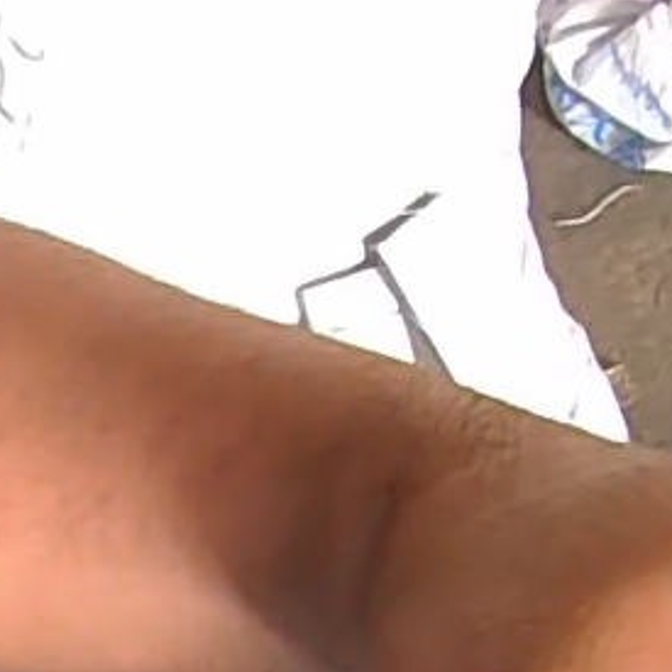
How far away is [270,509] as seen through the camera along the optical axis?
0.241 meters

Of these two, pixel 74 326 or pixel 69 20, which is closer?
pixel 74 326

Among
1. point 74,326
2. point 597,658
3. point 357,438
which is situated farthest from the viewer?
point 74,326

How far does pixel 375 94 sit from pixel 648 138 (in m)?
0.415

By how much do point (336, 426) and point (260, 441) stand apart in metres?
0.014

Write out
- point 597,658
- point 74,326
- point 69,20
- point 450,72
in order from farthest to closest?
point 450,72 → point 69,20 → point 74,326 → point 597,658

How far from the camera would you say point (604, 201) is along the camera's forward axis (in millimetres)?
1066

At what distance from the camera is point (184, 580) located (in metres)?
0.251

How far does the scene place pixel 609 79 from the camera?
1035 millimetres

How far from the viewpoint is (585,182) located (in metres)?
1.074

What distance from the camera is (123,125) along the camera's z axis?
0.643m

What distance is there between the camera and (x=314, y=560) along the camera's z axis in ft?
0.777

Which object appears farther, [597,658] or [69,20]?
[69,20]

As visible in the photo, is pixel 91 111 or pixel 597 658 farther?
pixel 91 111

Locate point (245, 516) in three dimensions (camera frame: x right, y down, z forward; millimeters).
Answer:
(-15, 31, 243)

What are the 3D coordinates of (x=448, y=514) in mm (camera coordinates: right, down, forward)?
(17, 27, 214)

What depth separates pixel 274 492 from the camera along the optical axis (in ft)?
0.788

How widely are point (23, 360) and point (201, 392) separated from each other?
0.039 m

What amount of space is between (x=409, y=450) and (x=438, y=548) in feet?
0.077

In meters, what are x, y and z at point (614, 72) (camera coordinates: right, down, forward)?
(0.206, -0.195, 1.034)

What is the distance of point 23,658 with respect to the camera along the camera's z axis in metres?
0.280

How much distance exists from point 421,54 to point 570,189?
1.279 feet
